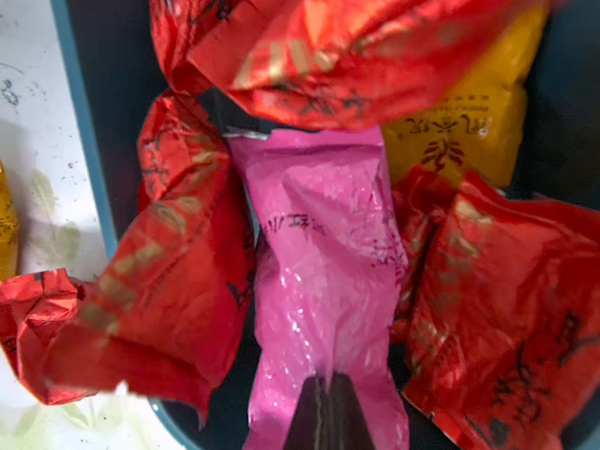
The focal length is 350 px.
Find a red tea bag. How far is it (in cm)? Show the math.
Pixel: (545, 281)
Endpoints: (446, 434), (588, 209)
Size in the image = sqrt((588 - 446)^2 + (434 - 209)^2) = 266 px
True size: about 7.4 cm
Depth = focal length * true size / size in the image = 350 * 7.4 / 266 = 9.7 cm
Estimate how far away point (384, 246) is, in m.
0.104
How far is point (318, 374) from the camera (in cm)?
8.7
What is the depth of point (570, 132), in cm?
11.5
